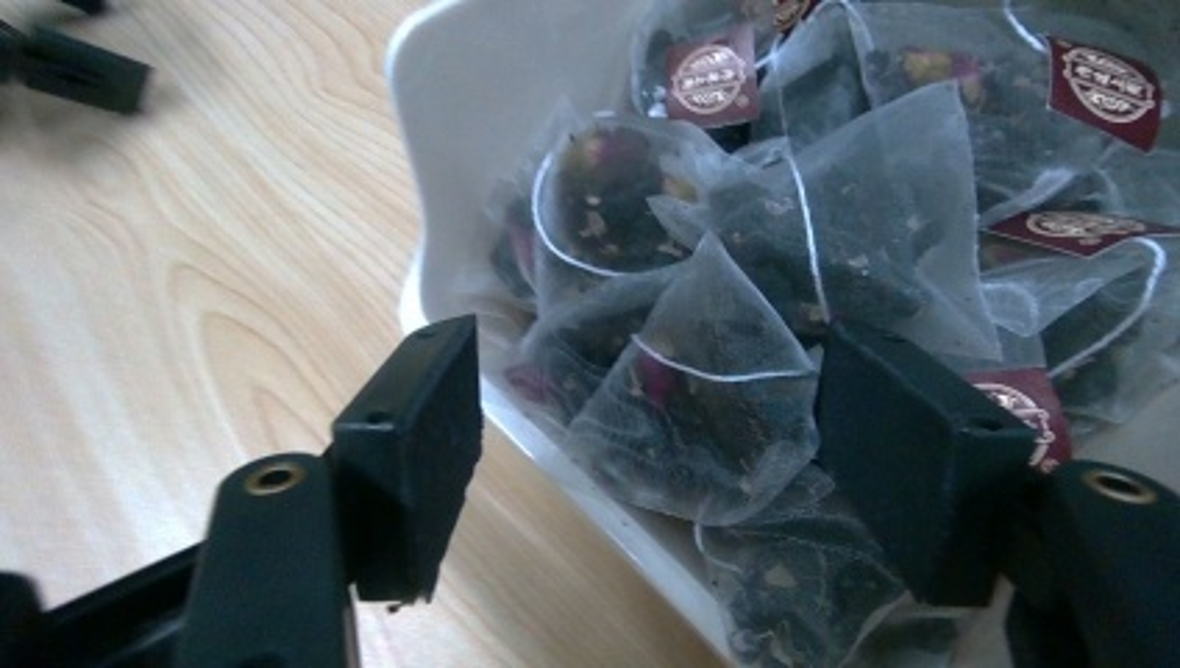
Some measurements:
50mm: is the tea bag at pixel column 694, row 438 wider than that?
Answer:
no
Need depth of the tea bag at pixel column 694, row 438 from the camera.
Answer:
Roughly 105mm.
